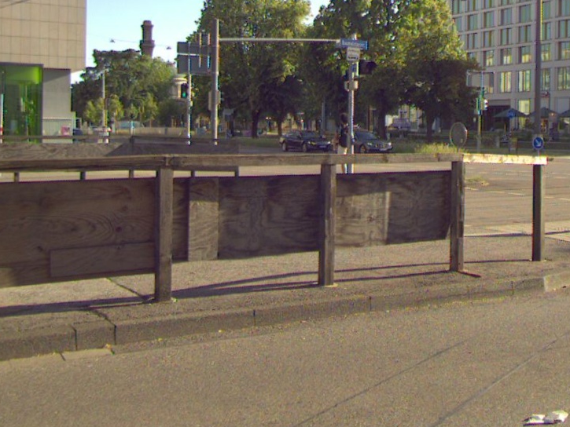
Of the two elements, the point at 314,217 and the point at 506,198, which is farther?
the point at 506,198

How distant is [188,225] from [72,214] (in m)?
0.85

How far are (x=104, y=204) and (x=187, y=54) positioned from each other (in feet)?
97.8

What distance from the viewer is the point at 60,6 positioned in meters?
38.3

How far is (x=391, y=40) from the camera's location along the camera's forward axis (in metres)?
61.3

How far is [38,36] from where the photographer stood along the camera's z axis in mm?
37981

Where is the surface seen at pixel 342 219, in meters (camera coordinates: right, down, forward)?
(0.50, 0.04, 6.69)

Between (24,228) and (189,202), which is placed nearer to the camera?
(24,228)

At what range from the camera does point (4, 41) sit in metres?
37.3

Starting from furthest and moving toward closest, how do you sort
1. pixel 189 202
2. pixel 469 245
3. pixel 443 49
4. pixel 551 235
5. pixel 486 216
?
pixel 443 49 → pixel 486 216 → pixel 551 235 → pixel 469 245 → pixel 189 202

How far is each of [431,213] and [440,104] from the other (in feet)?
177

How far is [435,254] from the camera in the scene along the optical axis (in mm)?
7854

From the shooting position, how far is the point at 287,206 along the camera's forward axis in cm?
643

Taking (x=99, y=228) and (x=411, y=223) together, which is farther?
(x=411, y=223)

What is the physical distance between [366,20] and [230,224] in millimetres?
63240

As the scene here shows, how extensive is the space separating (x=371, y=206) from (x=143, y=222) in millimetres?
2030

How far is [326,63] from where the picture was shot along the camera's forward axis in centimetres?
6810

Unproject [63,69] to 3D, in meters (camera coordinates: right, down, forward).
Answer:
(-11.11, -7.01, 39.02)

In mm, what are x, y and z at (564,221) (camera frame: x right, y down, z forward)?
(3954, 111, 10835)

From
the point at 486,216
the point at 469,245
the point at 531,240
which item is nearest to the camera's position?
the point at 531,240

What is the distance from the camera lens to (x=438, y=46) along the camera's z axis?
5664 centimetres

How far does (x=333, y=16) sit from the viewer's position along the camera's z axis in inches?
2557

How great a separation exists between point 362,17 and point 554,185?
4973cm
